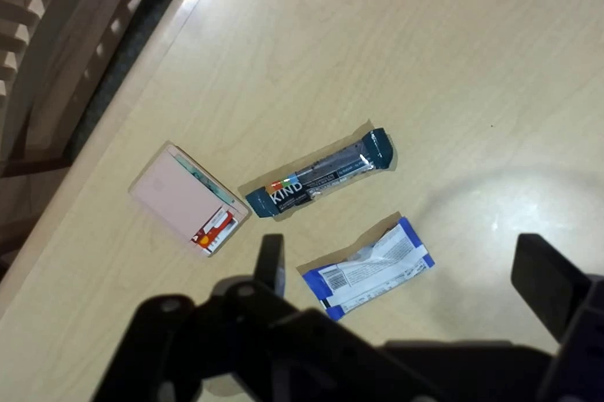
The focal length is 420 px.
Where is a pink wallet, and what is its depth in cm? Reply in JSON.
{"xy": [174, 187], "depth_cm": 46.3}
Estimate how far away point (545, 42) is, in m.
0.43
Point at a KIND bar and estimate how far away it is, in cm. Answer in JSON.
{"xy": [364, 157], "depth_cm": 44.7}
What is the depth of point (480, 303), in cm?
50.9
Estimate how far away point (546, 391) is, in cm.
7.5
